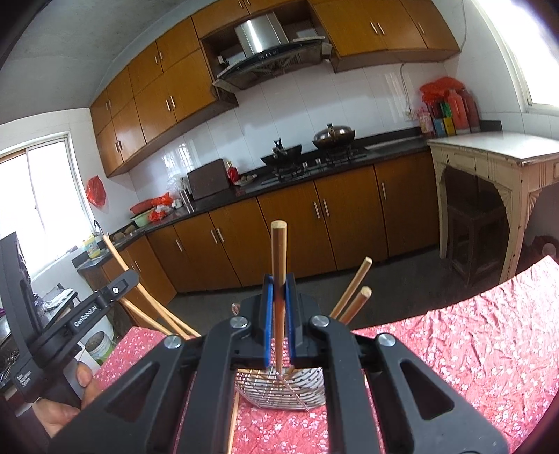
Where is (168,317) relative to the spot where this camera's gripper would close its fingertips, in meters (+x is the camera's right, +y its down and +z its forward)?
(-0.132, 0.070, 0.085)

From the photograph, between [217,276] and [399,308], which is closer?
[399,308]

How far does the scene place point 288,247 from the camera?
1.45 meters

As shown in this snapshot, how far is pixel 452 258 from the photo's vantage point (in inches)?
40.05

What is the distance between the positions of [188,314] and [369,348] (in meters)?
1.82

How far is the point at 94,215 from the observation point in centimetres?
158.6

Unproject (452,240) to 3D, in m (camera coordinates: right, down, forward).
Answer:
(1.047, 0.078, 0.982)

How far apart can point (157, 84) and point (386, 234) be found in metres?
2.15

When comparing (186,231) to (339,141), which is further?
(186,231)

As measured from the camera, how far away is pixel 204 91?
4.252ft

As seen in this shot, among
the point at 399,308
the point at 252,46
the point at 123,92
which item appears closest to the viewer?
the point at 399,308

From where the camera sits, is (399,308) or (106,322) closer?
(399,308)

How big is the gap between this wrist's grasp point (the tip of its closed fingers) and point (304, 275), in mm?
1441

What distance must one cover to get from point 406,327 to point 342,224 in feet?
3.46

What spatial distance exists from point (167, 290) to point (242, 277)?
811mm

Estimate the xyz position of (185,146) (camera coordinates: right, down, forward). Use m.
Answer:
(-0.925, -0.813, 1.887)

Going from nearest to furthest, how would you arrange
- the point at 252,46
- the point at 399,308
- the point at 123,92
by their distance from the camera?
the point at 399,308
the point at 252,46
the point at 123,92

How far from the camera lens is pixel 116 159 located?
1.66m

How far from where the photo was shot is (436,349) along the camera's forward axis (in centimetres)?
22.7

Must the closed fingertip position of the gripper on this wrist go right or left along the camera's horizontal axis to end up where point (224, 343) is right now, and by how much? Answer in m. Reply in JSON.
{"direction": "left", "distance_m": 0.020}

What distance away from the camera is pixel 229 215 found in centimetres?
143.0

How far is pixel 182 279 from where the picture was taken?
70.66 inches

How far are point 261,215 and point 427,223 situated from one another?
1132 millimetres

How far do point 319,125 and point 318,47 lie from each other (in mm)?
665

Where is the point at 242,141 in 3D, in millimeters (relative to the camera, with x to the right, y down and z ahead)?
(-318, -762, 1775)

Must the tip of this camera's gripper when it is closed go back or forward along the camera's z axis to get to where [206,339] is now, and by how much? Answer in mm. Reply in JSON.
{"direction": "back", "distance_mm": 62}

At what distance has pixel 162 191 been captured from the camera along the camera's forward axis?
6.979ft
